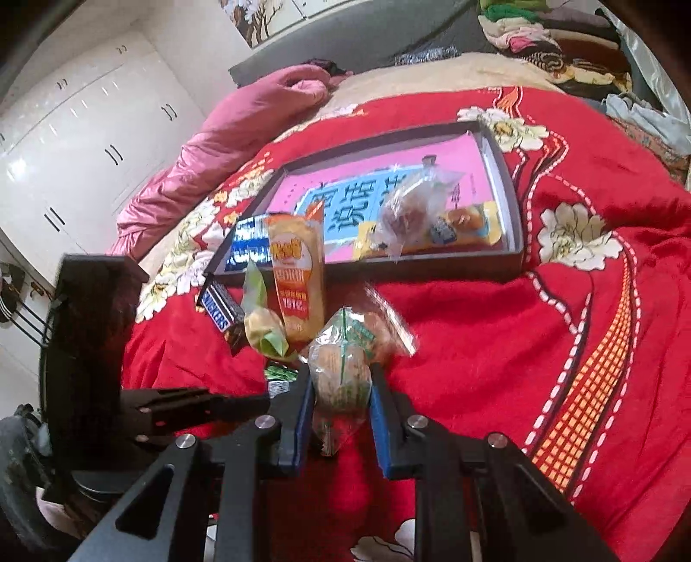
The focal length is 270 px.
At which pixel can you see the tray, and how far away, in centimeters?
[513, 207], 14.6 centimeters

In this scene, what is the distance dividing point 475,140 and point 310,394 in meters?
0.307

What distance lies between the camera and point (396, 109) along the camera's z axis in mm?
432

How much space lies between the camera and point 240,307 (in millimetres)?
243

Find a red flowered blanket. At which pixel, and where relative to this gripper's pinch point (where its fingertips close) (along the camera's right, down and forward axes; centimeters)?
(496, 368), offset (8.1, -0.2, -0.8)

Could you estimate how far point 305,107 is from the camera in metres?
0.792

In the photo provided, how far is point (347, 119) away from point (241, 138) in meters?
0.391

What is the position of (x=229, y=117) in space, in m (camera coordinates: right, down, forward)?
(-0.358, -0.581, 0.629)

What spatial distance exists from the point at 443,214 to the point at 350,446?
6.35 inches

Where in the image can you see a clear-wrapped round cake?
(340, 376)

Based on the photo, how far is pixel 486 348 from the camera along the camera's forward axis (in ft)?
0.430

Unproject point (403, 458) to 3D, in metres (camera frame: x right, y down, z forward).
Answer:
(0.017, 0.045, 0.066)

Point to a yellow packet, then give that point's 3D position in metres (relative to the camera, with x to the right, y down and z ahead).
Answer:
[467, 220], at (0.083, -0.054, 0.157)

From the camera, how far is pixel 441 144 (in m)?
0.265

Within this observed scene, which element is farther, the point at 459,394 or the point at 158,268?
the point at 158,268

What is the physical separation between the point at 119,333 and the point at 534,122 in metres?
0.485

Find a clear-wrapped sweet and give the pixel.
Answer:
(410, 207)

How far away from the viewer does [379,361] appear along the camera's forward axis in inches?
5.98

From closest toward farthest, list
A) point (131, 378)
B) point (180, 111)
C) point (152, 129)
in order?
point (131, 378), point (152, 129), point (180, 111)

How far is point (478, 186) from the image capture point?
0.204 meters

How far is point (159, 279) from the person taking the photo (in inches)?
16.09

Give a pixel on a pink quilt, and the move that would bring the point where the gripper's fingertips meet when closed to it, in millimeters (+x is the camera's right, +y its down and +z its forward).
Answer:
[225, 138], offset (-367, -547, 523)

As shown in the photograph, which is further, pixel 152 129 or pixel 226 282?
pixel 152 129
